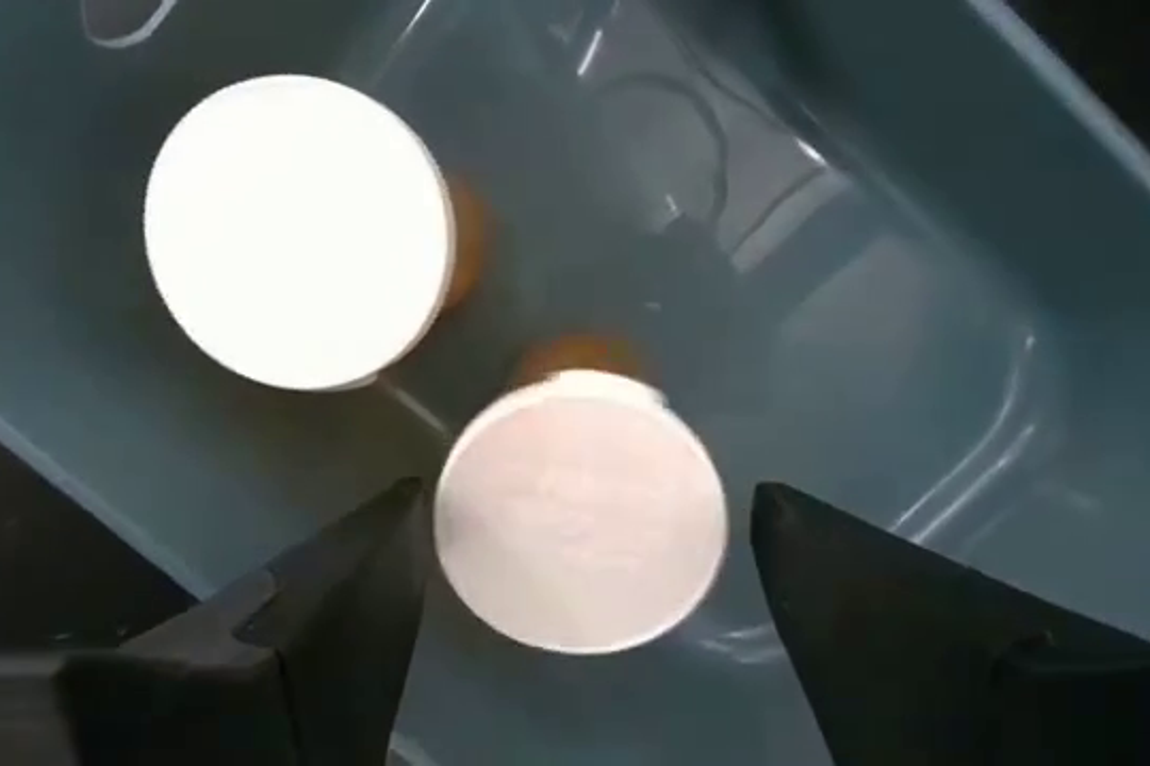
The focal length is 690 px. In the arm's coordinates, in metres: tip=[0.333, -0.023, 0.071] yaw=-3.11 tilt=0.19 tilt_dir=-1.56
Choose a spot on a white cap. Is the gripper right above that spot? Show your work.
White cap: at (297, 211)
Spot straight below the gripper: (595, 509)
Error right in the picture: about -0.044 m
Error up in the picture: about 0.046 m
Picture right, in the arm's axes = (cos(yaw), sin(yaw)) = (cos(-3.11), sin(-3.11)) = (-1.000, -0.032)
Picture up, in the arm's axes = (-sin(yaw), cos(yaw)) = (0.032, -1.000)
Move = error right * picture right + error up * picture up = -0.044 * (-1.000, -0.032) + 0.046 * (0.032, -1.000) = (0.045, -0.045) m
Target = tip + move = (0.333, -0.023) + (0.045, -0.045) = (0.378, -0.068) m
Distance to move = sqrt(0.045^2 + (-0.045)^2) = 0.064 m
Lined up (within 0.02 m)? 0.064 >= 0.02, so no
